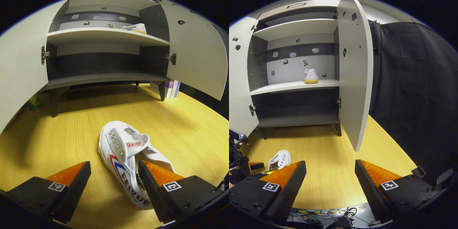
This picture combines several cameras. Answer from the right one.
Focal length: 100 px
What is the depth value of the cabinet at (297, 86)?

38.6 cm

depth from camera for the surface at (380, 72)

102.7 cm

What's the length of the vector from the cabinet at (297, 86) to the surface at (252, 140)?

52.2 cm

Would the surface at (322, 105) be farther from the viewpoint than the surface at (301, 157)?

yep

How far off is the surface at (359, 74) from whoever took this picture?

24.5 cm

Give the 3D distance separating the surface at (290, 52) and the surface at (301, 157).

75.8 cm

